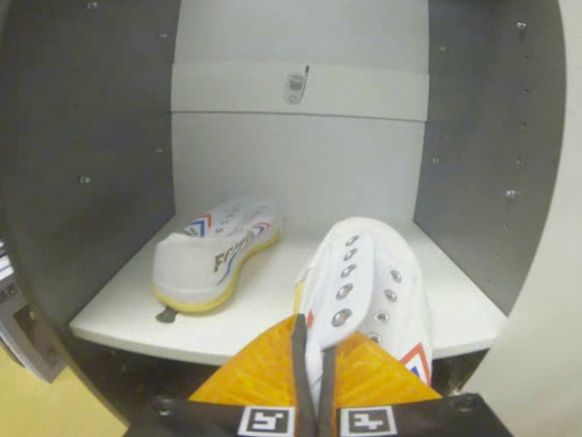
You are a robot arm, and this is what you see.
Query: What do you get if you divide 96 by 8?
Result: Dividing 96 by 8 gives 12.
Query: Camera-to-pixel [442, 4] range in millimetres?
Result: approximately 295 millimeters
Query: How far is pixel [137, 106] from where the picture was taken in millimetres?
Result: approximately 307 millimeters
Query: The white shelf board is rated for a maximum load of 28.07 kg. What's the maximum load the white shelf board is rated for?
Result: 28.07 kg
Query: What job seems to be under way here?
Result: Placing or picking up shoes on a shelf
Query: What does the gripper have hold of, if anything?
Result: A white sneaker
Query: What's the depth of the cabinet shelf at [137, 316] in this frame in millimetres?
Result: approximately 232 millimeters
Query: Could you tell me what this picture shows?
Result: A gripper with orange fingers is at a white shelf between dark side panels, with one white shoe in its grasp and another lying on its side to the left.
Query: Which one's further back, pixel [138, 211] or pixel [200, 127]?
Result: pixel [200, 127]
